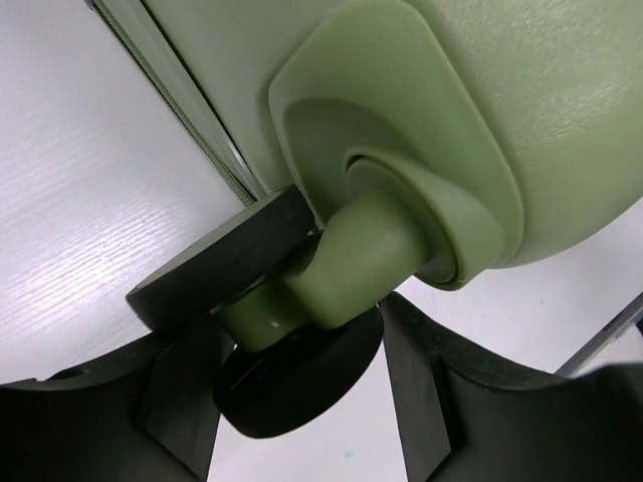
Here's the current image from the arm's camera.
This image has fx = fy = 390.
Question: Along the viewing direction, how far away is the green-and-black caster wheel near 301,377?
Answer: Estimated at 4.3in.

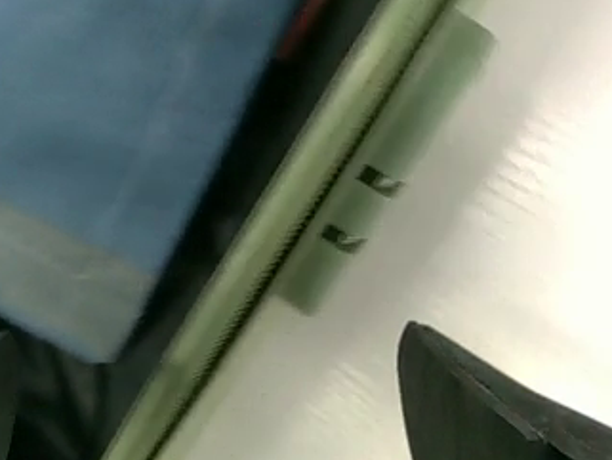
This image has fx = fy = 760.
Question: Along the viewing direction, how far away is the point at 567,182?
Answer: Estimated at 10.5in.

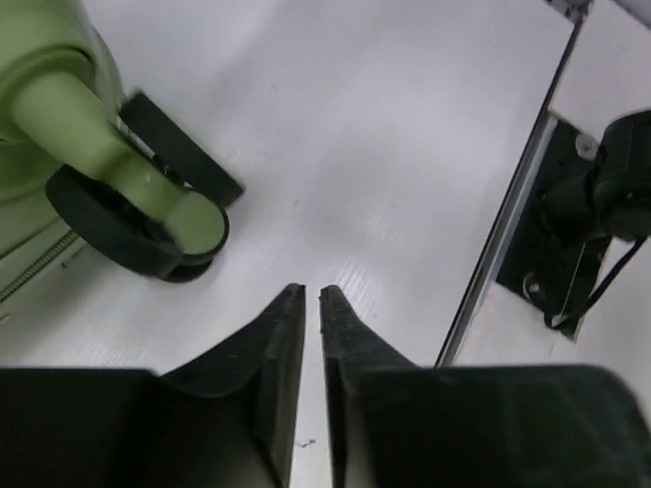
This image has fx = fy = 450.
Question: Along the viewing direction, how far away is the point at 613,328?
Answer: Estimated at 17.7in.

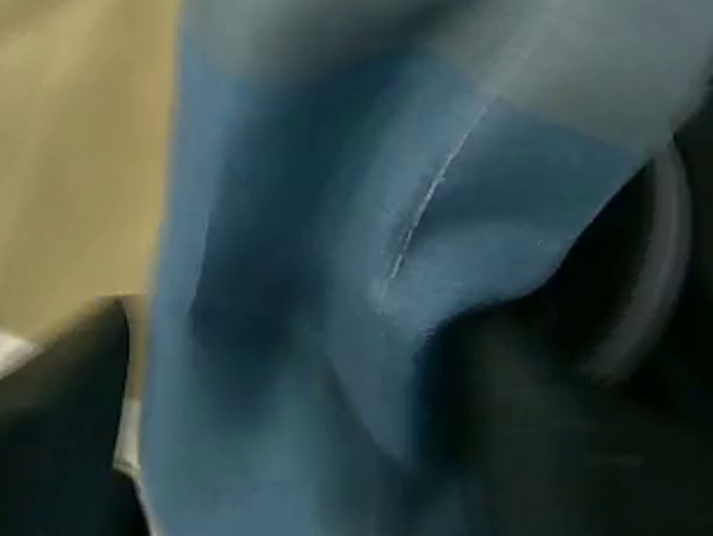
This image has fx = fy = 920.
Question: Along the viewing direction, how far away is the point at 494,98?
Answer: Estimated at 4.3in.

